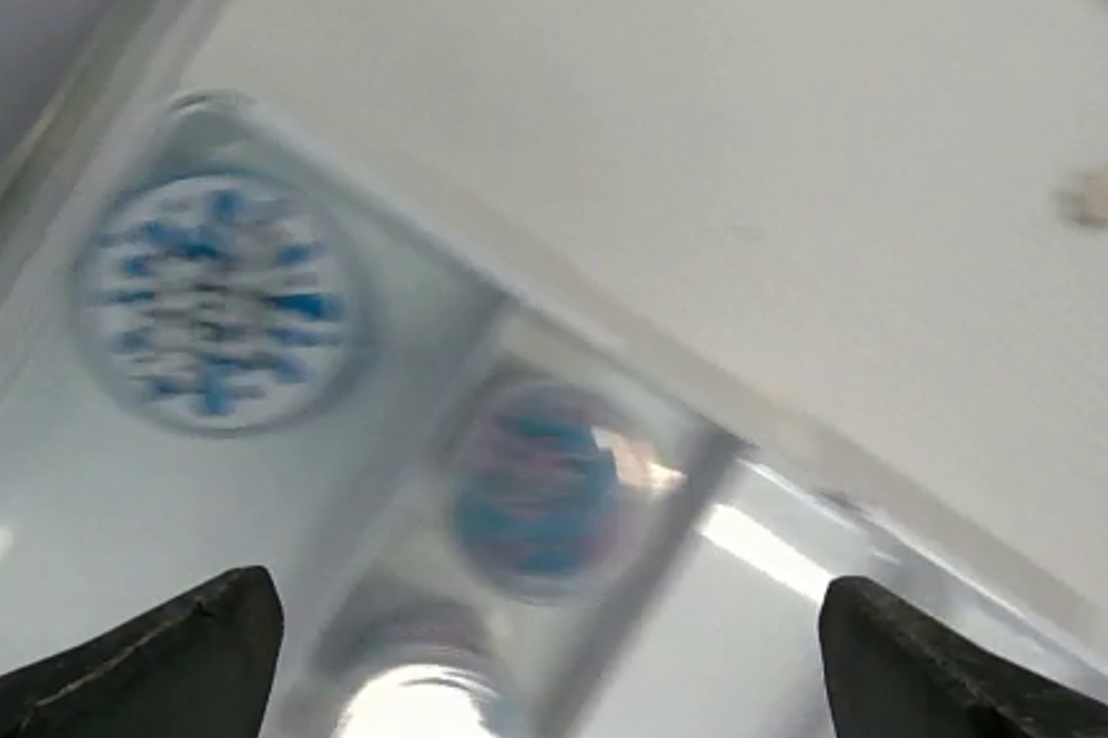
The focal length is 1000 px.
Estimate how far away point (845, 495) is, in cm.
32.3
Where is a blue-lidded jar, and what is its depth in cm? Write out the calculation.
Pixel: (221, 297)
Edge pixels: (81, 338), (357, 269)
Span in pixels = sqrt((357 - 81)^2 + (338 - 269)^2) = 284 px
Actual span ≈ 6.4 cm
Distance from the camera = focal length * actual span / span in pixels = 1000 * 6.4 / 284 = 22.5 cm
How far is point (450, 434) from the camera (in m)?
0.30
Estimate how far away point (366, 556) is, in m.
0.30
